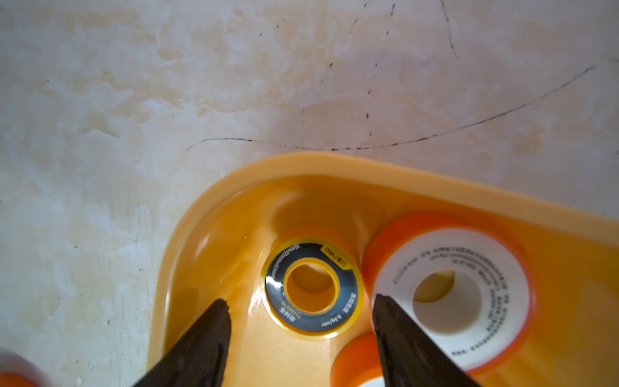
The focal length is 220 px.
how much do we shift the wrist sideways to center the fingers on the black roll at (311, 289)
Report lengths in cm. 0.4 centimetres to the right
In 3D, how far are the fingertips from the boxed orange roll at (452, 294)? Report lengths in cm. about 7.7 centimetres
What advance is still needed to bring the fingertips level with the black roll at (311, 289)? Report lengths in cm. about 1.7 centimetres
